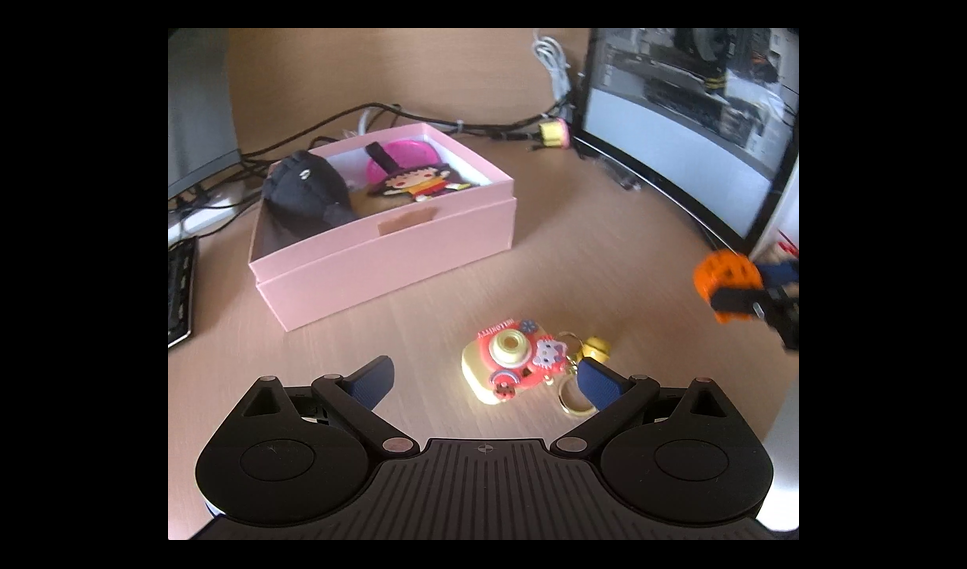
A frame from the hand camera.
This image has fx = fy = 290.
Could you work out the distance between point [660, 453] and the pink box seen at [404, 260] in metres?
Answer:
They're about 0.190 m apart.
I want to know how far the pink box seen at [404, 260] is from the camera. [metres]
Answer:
Estimated at 0.204 m.
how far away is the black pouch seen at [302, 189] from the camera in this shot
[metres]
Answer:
I'd estimate 0.190 m.
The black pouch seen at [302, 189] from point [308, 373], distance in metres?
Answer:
That's roughly 0.139 m.
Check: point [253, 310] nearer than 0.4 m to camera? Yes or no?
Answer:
Yes.
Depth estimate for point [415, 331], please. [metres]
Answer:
About 0.195 m.
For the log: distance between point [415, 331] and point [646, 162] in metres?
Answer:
Straight line: 0.386 m.
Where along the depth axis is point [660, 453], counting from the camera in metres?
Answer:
Approximately 0.051 m.
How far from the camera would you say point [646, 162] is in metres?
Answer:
That's 0.353 m.
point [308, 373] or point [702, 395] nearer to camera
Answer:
Point [702, 395].
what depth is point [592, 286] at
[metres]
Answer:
0.233 m.
